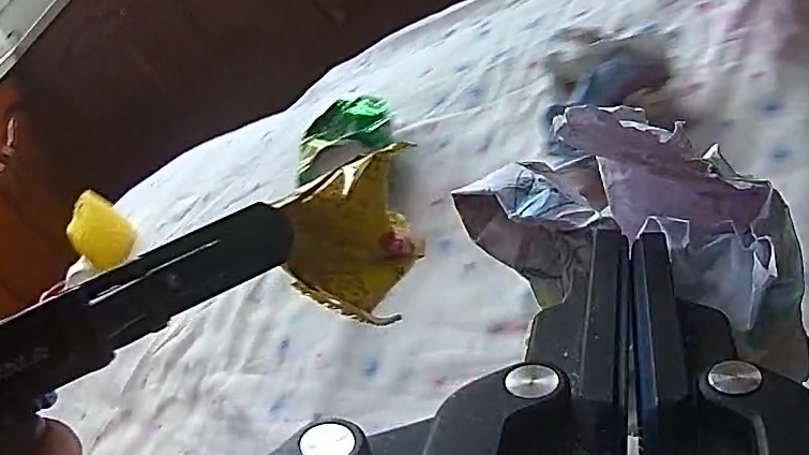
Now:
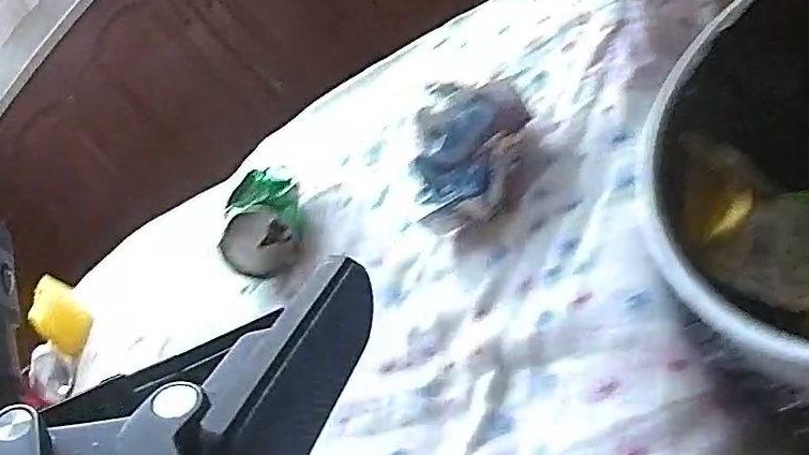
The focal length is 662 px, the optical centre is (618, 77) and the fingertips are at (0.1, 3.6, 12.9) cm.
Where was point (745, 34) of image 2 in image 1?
out of view
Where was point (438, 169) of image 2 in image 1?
[572, 119]
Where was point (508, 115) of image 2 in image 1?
[652, 71]
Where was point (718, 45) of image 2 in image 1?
out of view
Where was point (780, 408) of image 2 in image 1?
out of view
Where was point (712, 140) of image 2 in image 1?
out of view
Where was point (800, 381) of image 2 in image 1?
out of view
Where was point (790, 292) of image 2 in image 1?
out of view
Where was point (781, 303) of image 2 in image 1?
out of view
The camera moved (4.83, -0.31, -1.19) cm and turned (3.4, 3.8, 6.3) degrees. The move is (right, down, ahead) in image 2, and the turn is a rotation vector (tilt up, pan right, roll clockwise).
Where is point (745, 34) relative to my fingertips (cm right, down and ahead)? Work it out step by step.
Match in image 1: out of view, so can't triangulate
Estimated depth ≈ 27.7 cm
Right of the camera = (x - centre x) · depth / focal length = (745 - 618) · 27.7 / 662 = 5.3 cm
Down from the camera = (y - centre y) · depth / focal length = (34 - 77) · 27.7 / 662 = -1.8 cm
Offset = (right, down, depth) - fingertips = (5.3, -1.8, 27.7) - (0.1, 3.6, 12.9) = (5.2, -5.4, 14.8) cm
Is that point where the fingertips would close? no
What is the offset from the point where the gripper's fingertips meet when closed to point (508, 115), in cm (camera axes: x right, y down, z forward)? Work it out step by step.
Match in image 1: (652, 71)
Lens distortion: small
Without the rotation = (652, 71) rotated by (-3.4, -3.8, -6.3) degrees = (609, 109)
Parallax in x = 609 - 508 = 101 px
Pixels from centre = 609 - 618 = -9 px
Depth = (focal length · move right - pixels from centre · move ahead) / parallax = (662 · 4.83 - (-9) · (-1.19)) / 101 = (3197.46 - 10.71) / 101 = 3186.75 / 101 = 31.6 cm
Right of the camera = (x - centre x) · depth / focal length = (508 - 618) · 31.6 / 662 = -5.3 cm
Down from the camera = (y - centre y) · depth / focal length = (115 - 77) · 31.6 / 662 = 1.8 cm
Offset = (right, down, depth) - fingertips = (-5.3, 1.8, 31.6) - (0.1, 3.6, 12.9) = (-5.4, -1.8, 18.7) cm
Is that point where the fingertips would close? no
